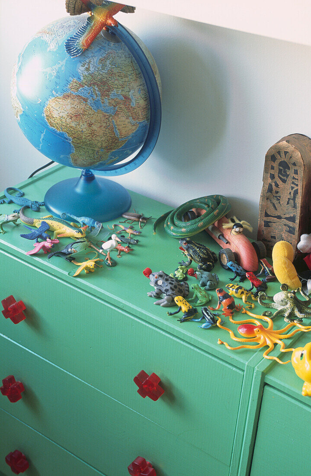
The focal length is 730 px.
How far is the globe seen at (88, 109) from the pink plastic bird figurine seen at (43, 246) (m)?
0.261 meters
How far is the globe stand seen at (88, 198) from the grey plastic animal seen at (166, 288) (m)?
0.305 meters
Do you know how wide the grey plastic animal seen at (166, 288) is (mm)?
54 millimeters
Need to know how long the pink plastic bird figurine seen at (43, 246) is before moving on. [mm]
65 millimeters
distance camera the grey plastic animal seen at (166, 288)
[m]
1.240 meters
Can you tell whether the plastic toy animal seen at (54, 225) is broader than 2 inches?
no
